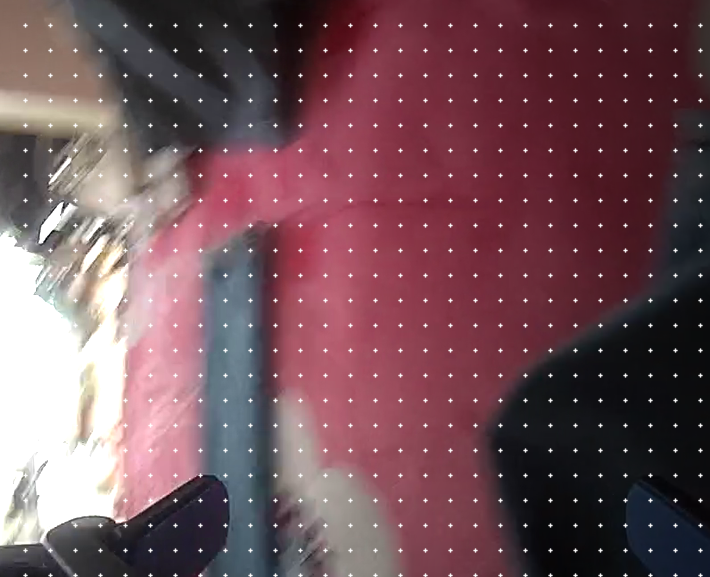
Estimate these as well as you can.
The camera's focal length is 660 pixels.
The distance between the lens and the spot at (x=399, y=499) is 0.363 metres.
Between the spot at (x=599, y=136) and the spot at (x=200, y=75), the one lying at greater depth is the spot at (x=200, y=75).
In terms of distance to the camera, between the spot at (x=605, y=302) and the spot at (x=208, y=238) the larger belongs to the spot at (x=208, y=238).
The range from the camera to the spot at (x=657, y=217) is 0.244 metres.
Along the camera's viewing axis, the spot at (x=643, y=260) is 0.248 metres out.
